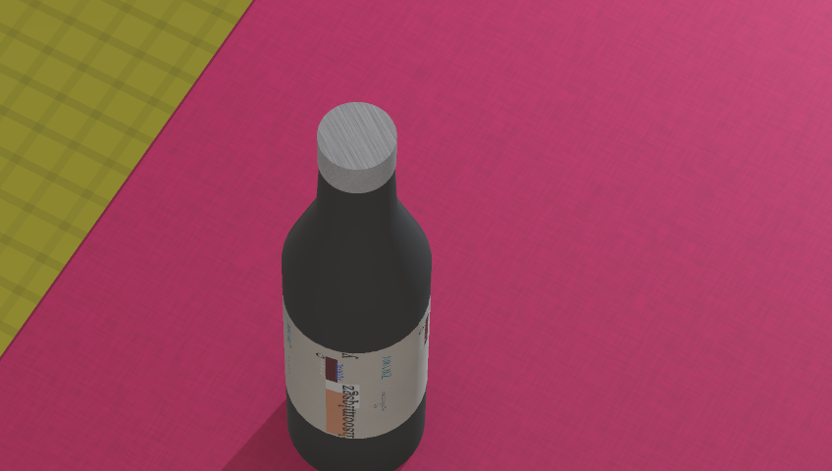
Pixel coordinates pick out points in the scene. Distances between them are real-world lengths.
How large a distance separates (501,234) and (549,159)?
0.046m

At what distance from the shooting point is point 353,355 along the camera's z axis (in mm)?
1319

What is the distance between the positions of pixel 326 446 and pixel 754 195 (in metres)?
0.240

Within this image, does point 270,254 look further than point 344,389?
Yes

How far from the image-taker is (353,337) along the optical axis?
4.284 ft

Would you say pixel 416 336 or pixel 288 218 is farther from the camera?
pixel 288 218

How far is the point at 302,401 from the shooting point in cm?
137.5

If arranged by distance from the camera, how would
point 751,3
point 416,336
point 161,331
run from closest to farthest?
point 416,336 < point 161,331 < point 751,3

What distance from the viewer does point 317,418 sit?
137.6cm

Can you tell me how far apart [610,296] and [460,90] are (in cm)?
12.7

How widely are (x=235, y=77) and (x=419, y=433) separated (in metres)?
0.207

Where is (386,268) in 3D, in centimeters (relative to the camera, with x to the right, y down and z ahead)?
(-1.2, 1.3, 128.3)

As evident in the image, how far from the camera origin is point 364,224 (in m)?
1.259

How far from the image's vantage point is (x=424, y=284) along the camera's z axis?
1.306 m

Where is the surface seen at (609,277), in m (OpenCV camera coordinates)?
(0.086, 0.019, 1.470)

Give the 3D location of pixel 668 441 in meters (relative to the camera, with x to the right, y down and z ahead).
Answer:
(0.110, 0.089, 1.429)

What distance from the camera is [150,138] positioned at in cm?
237.6

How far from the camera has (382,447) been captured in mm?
1395

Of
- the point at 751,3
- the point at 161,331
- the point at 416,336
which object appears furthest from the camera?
the point at 751,3

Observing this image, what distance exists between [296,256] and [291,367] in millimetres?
80

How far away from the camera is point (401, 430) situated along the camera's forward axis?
1.392 m

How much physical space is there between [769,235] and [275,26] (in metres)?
0.251
